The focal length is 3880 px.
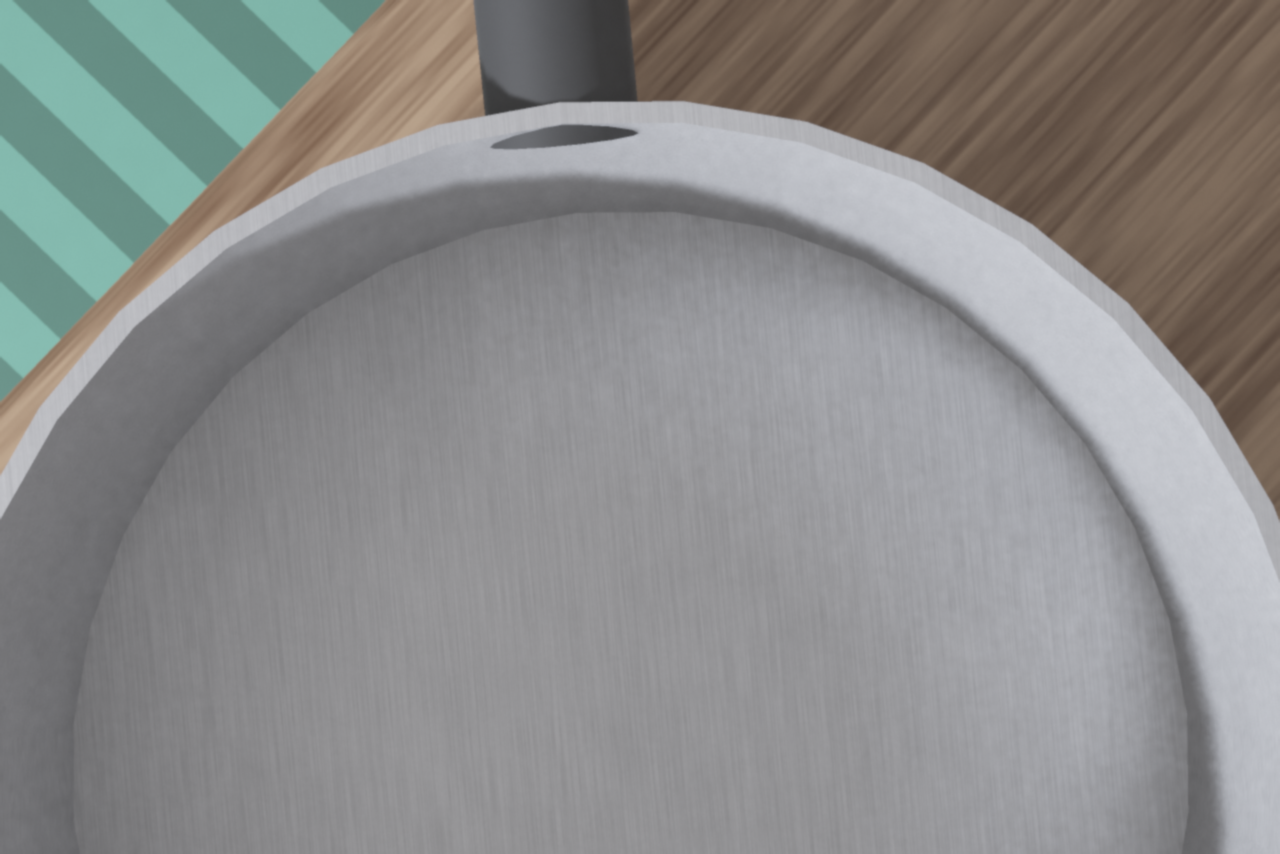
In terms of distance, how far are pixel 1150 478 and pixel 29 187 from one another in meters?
1.055

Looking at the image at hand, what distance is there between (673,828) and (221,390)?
10.6 cm

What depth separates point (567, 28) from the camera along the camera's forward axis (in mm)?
544

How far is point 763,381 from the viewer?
65.5cm

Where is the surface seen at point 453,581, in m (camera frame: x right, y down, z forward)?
(-0.031, 0.026, 0.654)

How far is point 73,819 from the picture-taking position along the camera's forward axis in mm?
652

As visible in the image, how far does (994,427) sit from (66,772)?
0.166m

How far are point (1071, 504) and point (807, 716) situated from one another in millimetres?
57

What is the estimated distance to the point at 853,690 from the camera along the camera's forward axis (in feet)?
2.143

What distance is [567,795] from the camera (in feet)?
2.142

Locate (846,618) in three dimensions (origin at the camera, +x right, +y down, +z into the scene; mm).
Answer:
(35, 32, 654)

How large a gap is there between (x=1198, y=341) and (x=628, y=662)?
4.37 inches

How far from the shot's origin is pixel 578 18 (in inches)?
21.43

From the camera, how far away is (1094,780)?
65.3 cm

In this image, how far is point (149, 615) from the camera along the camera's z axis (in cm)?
65.4

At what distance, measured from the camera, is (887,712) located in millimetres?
653

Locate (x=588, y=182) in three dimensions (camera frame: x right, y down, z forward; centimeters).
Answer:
(-0.8, -3.9, 61.3)
